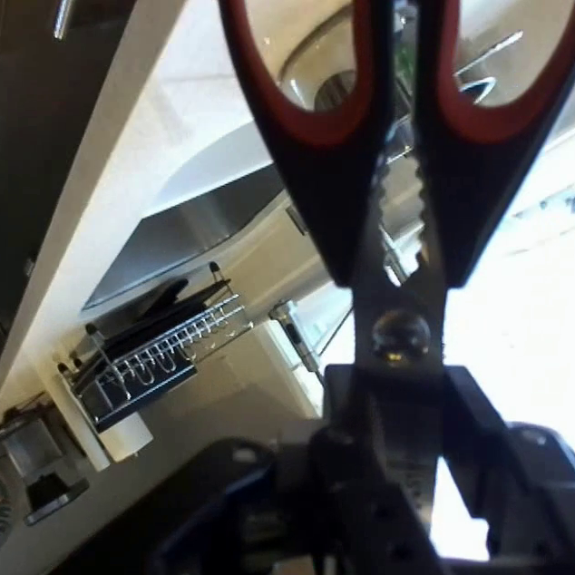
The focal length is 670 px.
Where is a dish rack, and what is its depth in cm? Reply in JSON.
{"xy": [118, 382], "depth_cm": 143.6}
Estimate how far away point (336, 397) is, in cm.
15.2
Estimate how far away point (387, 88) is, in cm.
13.3
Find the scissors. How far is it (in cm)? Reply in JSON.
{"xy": [476, 141], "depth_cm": 13.2}
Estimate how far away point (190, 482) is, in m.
0.109
